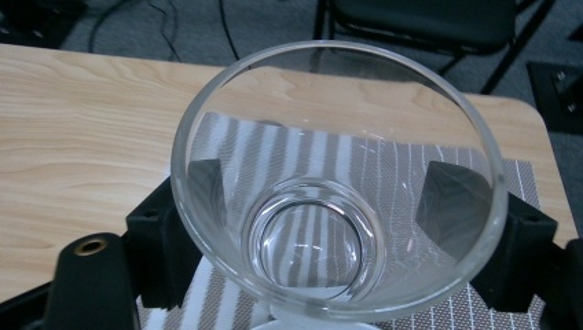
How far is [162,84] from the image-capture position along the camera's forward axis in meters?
0.29

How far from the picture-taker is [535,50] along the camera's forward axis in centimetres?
120.0

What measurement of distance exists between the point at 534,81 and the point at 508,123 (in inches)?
45.47

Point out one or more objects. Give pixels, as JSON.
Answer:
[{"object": "striped mat", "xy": [483, 171]}]

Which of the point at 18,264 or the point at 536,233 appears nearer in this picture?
the point at 536,233

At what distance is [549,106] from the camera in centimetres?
107.7

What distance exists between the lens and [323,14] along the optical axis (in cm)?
67.2

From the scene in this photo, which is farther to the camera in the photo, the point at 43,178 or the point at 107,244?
the point at 43,178

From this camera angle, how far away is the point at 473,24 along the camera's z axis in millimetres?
569

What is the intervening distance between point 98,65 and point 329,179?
0.940 ft

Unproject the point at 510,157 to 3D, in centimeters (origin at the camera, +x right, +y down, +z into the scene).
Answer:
(18.8, -0.6, 25.4)

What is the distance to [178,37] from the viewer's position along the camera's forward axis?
1.21m

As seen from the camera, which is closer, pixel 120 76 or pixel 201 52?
pixel 120 76

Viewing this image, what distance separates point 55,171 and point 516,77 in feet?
4.70

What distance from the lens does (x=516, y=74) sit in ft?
3.77

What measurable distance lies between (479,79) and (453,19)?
0.65m

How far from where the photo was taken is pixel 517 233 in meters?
0.07

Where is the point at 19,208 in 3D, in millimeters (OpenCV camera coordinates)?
(-215, 35, 236)
